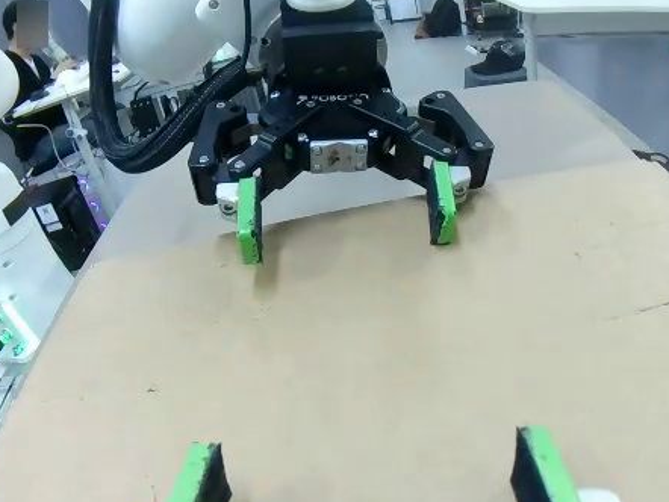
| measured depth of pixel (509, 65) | 2.13 meters. |
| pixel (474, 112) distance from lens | 0.67 meters. |
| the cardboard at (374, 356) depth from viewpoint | 0.19 meters. |
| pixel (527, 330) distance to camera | 0.19 meters. |
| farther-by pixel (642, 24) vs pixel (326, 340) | 1.00 meters. |
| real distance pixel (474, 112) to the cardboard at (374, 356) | 0.55 meters. |
